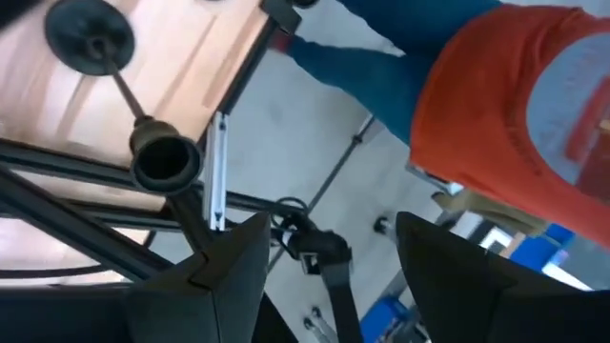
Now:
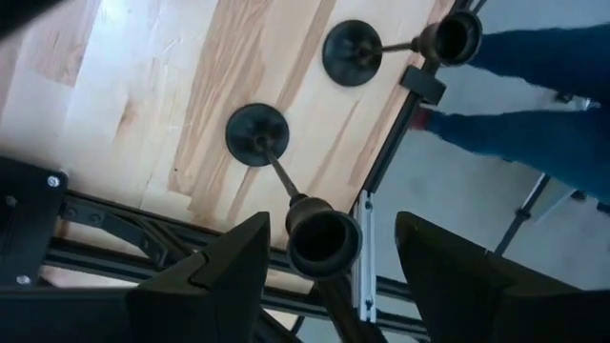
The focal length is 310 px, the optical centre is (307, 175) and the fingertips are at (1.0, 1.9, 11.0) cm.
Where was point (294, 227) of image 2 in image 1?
[138, 147]
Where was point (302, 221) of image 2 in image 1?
[147, 143]
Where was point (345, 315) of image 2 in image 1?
[196, 227]
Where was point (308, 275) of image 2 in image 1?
[155, 192]
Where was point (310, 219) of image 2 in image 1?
[155, 142]
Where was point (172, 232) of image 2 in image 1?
out of view
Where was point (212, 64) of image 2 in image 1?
out of view
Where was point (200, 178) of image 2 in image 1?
[11, 81]
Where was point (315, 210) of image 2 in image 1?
[161, 133]
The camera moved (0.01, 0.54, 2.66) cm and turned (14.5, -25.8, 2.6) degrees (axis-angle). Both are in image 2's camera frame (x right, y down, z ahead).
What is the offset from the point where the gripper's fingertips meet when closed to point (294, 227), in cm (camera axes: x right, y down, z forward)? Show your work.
Same point in image 1: (138, 147)
Lens distortion: small
With the camera's turn undone = (138, 147) rotated by (-14.5, 25.8, -2.6) degrees = (292, 230)
Disparity in y = 230 - 227 = 3 px, too small to triangulate
Depth ≈ 13.2 cm
Right of the camera = (x - centre x) × depth / focal length = (294 - 307) × 13.2 / 310 = -0.6 cm
Down from the camera = (y - centre y) × depth / focal length = (227 - 175) × 13.2 / 310 = 2.2 cm
Offset = (right, down, depth) - fingertips = (-0.6, 2.2, 13.2) - (1.0, 1.9, 11.0) = (-1.6, 0.3, 2.2) cm
Between the fingers? no
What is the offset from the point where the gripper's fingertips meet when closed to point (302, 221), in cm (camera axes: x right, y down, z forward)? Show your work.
Same point in image 1: (147, 143)
Lens distortion: small
With the camera's turn undone = (147, 143) rotated by (-14.5, 25.8, -2.6) degrees = (299, 226)
Disparity in y = 226 - 221 = 5 px, too small to triangulate
Depth ≈ 13.0 cm
Right of the camera = (x - centre x) × depth / focal length = (302 - 307) × 13.0 / 310 = -0.2 cm
Down from the camera = (y - centre y) × depth / focal length = (221 - 175) × 13.0 / 310 = 1.9 cm
Offset = (right, down, depth) - fingertips = (-0.2, 1.9, 13.0) - (1.0, 1.9, 11.0) = (-1.2, 0.0, 2.0) cm
Between the fingers? no
